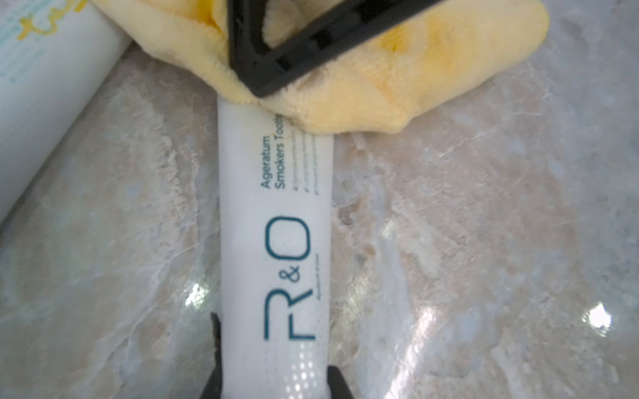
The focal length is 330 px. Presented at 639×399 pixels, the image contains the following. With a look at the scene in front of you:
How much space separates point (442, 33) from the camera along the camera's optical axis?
0.123 m

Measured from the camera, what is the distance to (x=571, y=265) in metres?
0.135

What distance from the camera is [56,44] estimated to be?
0.091m

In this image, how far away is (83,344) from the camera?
0.091 metres

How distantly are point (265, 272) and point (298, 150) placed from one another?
0.117 feet

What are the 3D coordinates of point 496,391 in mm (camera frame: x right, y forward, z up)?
(57, 116, -58)

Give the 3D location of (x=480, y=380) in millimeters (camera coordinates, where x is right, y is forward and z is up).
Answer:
(52, 116, -55)

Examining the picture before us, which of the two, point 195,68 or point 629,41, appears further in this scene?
point 629,41

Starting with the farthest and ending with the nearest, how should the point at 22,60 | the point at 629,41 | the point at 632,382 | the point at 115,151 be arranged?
the point at 629,41 > the point at 632,382 > the point at 115,151 > the point at 22,60

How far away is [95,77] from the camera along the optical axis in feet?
0.330

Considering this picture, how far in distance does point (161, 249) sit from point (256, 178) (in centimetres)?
4.1

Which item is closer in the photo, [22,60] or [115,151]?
[22,60]

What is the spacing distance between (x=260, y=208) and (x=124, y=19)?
0.075 metres

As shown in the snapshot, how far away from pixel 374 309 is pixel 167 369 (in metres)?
0.067

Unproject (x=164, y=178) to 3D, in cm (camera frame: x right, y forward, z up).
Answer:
(-5.4, 10.8, 0.7)

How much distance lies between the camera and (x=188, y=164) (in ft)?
0.366

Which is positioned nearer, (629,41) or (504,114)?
(504,114)

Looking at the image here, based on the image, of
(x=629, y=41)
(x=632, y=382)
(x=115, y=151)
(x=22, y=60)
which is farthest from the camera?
(x=629, y=41)

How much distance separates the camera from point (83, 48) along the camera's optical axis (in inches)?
3.74

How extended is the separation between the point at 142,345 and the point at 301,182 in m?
0.067

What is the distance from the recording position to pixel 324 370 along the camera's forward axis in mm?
80

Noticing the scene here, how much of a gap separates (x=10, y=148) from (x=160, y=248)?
4.9cm

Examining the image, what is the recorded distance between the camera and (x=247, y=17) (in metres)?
0.084
